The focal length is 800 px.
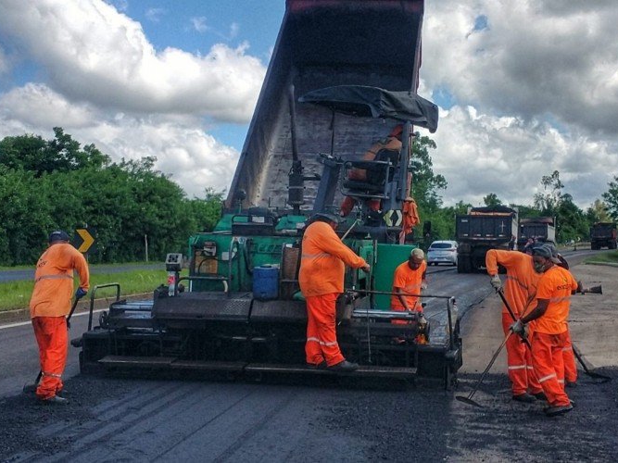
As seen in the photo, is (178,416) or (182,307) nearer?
(178,416)

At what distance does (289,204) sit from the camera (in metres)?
9.92

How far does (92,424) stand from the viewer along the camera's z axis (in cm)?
602

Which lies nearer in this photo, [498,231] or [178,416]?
[178,416]

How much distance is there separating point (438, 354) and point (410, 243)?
334cm

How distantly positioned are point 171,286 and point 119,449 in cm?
270

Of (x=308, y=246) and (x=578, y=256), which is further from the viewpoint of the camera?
(x=578, y=256)

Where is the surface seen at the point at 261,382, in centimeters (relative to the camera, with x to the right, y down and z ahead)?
(-46, 149, 781)

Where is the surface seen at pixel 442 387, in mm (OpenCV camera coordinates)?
(1257, 1470, 7476)

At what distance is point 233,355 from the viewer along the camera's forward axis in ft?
26.6

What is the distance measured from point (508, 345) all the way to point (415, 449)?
2459 mm

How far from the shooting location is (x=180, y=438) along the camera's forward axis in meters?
5.63

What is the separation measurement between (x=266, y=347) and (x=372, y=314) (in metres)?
1.18

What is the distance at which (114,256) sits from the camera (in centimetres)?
4167

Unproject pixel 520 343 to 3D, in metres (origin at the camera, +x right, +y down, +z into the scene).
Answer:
(2.01, 1.06, 7.56)

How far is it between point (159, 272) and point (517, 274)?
20.7 metres

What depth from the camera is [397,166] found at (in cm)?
957

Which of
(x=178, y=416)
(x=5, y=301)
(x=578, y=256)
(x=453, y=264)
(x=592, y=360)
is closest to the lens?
(x=178, y=416)

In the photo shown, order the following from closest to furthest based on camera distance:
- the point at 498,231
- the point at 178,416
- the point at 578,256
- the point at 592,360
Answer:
the point at 178,416 → the point at 592,360 → the point at 498,231 → the point at 578,256

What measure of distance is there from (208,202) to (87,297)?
28171 mm

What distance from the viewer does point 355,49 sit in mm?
12523

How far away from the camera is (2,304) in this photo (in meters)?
15.0

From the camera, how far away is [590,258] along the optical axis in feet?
150
